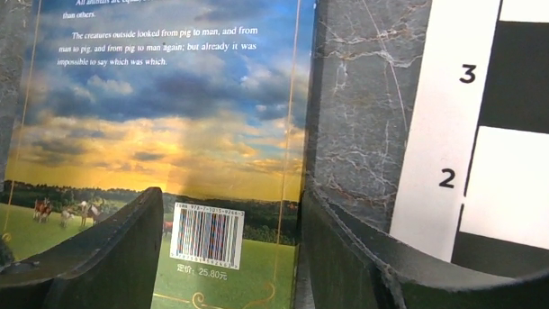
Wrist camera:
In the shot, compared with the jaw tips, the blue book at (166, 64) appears higher.
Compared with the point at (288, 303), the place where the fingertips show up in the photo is higher.
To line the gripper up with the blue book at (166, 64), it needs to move 3 centimeters to the left.
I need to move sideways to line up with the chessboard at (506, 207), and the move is 9 centimeters to the right.
